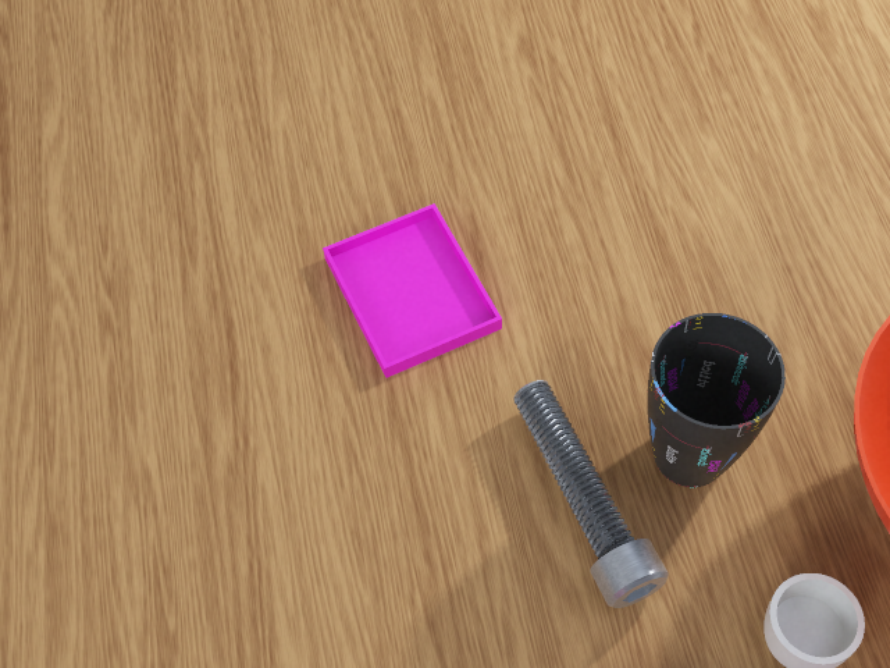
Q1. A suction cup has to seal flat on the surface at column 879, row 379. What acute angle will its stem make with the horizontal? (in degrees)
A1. 24 degrees

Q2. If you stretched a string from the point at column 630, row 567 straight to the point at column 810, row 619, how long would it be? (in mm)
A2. 87 millimeters

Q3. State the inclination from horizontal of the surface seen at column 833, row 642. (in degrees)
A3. 1 degree

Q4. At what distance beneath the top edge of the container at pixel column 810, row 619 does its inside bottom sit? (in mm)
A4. 19 millimeters

